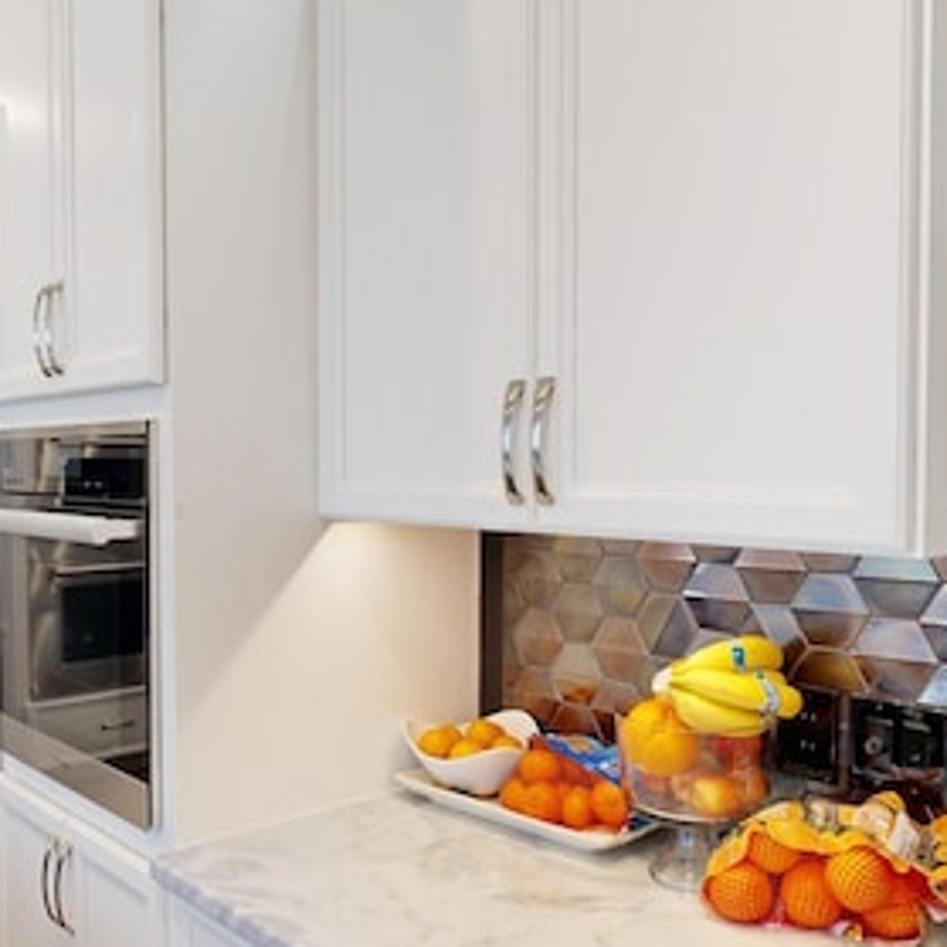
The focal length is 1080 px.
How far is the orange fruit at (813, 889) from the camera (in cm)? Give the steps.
Edge pixels: (811, 857), (811, 930)
Actual span ~ 8.1 cm
Span in pixels = 930 - 857 = 73 px
Depth = focal length * actual span / span in pixels = 1080 * 8.1 / 73 = 119.8 cm
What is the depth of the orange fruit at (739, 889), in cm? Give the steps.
Edge pixels: (701, 893), (775, 893)
Actual span ~ 8.4 cm
Span in pixels = 775 - 701 = 74 px
Depth = focal length * actual span / span in pixels = 1080 * 8.4 / 74 = 122.6 cm
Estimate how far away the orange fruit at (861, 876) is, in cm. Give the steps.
Edge pixels: (845, 847), (877, 910)
Actual span ~ 7.5 cm
Span in pixels = sqrt((877 - 845)**2 + (910 - 847)**2) = 71 px
Depth = focal length * actual span / span in pixels = 1080 * 7.5 / 71 = 114.1 cm
